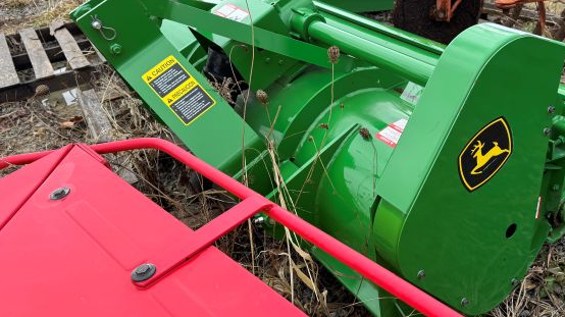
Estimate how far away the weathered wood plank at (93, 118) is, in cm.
363.5
